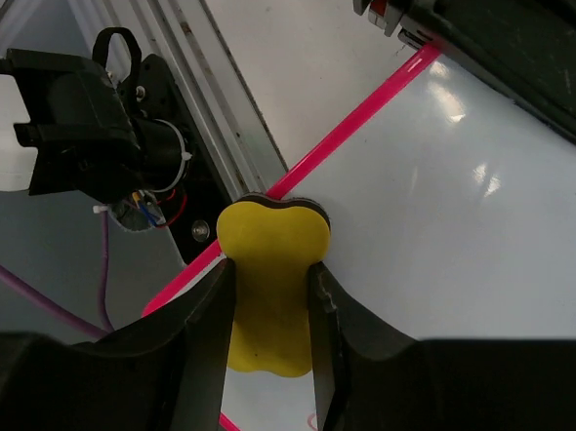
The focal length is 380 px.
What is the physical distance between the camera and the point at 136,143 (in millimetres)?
256

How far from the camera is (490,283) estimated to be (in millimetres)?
139

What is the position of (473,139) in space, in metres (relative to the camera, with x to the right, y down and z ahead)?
(0.061, -0.025, 0.125)

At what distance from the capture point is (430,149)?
12.9 cm

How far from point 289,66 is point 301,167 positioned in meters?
0.20

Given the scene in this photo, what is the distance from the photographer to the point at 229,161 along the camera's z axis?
0.35 meters

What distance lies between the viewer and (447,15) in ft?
0.33

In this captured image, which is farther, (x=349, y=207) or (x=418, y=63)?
(x=349, y=207)

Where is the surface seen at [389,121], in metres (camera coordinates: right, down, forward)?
(0.034, -0.031, 0.128)

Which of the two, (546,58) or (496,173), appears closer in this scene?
(546,58)

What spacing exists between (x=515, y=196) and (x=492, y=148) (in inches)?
0.73

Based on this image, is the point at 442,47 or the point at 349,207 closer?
the point at 442,47

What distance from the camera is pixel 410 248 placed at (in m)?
0.14

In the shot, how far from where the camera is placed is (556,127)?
114 mm

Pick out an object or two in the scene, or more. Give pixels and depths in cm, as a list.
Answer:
- yellow eraser (269,242): 13.4 cm

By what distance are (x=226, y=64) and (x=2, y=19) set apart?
358 millimetres

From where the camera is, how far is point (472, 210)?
133mm

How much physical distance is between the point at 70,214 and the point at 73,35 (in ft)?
0.67
